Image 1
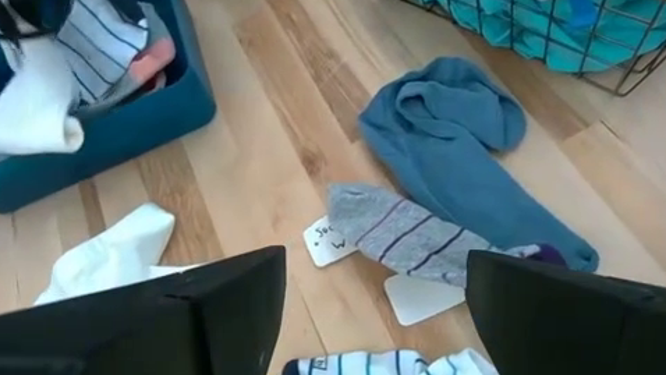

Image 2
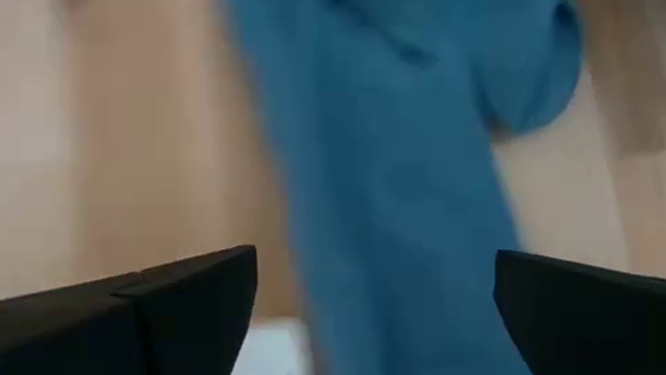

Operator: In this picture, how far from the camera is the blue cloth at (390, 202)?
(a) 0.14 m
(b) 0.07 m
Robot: (a)
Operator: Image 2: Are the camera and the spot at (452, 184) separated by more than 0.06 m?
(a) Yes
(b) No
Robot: (a)
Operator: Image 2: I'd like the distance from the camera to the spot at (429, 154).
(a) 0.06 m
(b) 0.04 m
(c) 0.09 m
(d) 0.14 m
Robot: (d)
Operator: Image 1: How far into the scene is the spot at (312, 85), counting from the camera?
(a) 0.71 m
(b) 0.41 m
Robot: (b)
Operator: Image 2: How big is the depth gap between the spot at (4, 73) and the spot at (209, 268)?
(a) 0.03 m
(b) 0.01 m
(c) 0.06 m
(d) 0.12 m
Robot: (c)
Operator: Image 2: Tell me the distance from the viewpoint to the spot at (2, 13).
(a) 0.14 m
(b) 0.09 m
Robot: (a)
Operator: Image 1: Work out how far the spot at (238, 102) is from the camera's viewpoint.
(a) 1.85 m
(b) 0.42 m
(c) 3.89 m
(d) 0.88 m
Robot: (b)
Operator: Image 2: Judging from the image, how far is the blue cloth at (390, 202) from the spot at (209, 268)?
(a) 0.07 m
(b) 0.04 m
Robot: (a)
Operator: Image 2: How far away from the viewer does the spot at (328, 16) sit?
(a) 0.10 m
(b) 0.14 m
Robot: (b)
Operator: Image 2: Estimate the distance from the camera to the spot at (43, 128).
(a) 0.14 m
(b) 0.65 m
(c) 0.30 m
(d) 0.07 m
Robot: (a)
